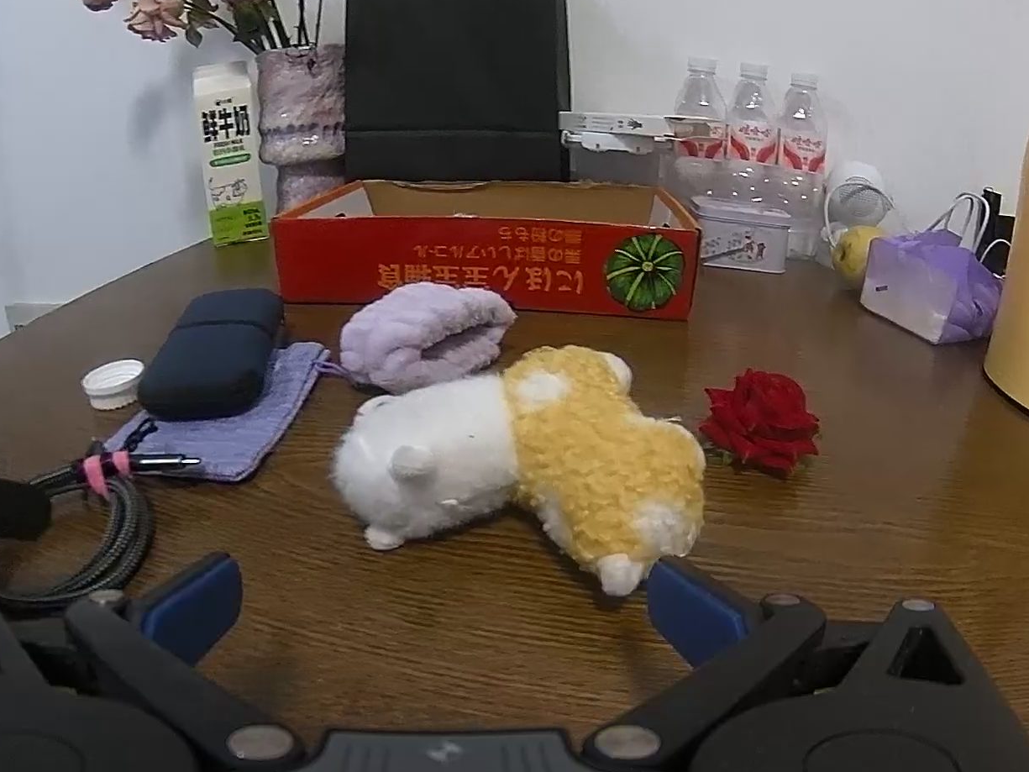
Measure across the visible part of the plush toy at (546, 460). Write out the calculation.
Actual size ≈ 12.7 cm
Opposite edges: (353, 423), (702, 491)
Apparent size = √((702 - 353)² + (491 - 423)²) = 356 px
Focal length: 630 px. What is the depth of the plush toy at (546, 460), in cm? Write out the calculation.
Depth = focal length · actual size / apparent size = 630 · 12.7 / 356 = 22.5 cm
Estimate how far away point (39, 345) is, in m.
0.454
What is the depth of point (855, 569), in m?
0.203
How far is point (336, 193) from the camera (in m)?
0.587
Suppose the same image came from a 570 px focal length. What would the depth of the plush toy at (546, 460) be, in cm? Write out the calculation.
Depth = focal length · actual size / apparent size = 570 · 12.7 / 356 = 20.3 cm
